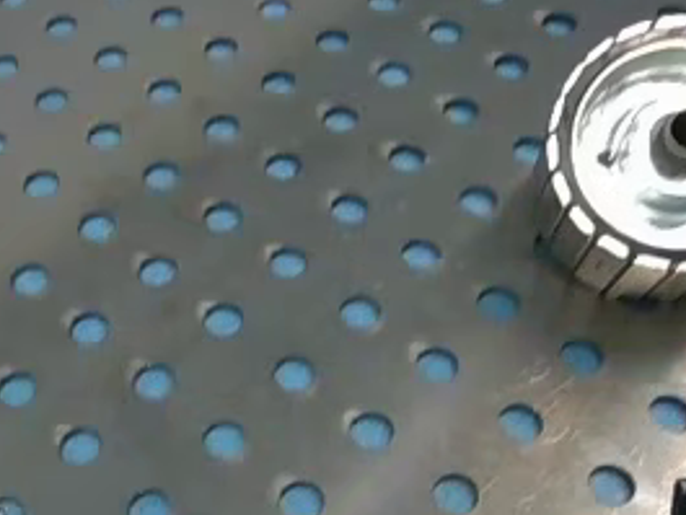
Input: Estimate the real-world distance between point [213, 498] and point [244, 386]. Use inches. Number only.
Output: 0.8
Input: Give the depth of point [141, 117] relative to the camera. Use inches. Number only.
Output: 8.3
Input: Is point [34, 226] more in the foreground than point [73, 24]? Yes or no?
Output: yes
